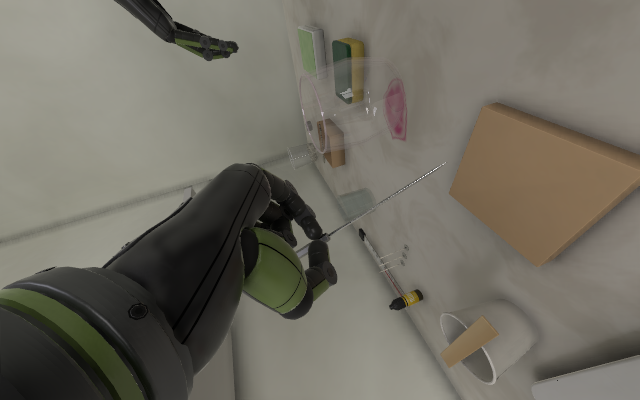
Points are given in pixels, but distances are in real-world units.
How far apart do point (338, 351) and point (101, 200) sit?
3.795ft

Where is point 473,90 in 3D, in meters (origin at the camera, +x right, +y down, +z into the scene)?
(0.148, -0.105, 0.216)

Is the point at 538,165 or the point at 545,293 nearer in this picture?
the point at 538,165

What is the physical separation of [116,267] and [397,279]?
579 mm

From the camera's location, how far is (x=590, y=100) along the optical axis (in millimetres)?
145

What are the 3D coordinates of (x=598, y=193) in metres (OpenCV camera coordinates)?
(0.178, -0.004, 0.143)

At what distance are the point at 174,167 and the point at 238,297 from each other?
1.12 metres

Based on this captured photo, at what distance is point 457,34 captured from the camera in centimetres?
21.3

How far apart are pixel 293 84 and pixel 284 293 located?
3.299 feet

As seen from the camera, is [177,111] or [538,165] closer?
[538,165]

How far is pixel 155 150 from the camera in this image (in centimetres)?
93.1

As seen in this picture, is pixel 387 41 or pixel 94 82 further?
pixel 94 82

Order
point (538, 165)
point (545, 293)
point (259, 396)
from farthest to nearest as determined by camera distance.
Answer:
point (259, 396)
point (545, 293)
point (538, 165)

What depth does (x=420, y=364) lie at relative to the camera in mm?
493

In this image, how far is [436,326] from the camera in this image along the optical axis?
0.44 metres

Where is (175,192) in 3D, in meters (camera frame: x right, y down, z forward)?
(-0.680, -0.035, 1.056)

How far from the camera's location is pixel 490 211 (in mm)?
223

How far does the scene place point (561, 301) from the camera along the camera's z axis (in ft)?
0.66

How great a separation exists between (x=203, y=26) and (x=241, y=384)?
1040mm

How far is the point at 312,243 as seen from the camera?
17.0cm

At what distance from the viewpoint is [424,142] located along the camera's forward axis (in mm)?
304

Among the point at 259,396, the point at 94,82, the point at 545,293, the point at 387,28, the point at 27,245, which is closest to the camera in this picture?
the point at 545,293

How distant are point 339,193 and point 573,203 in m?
0.67
